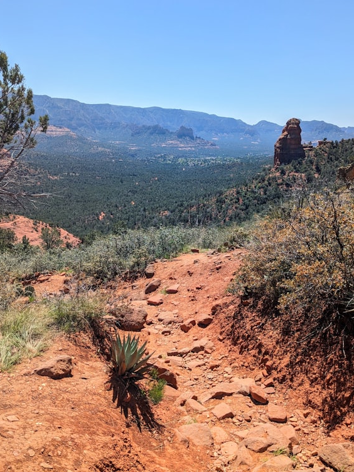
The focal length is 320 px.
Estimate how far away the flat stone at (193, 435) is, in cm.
343.4
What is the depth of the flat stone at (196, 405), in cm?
398.2
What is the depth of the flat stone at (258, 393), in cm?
406.2
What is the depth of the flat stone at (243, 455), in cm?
308.0
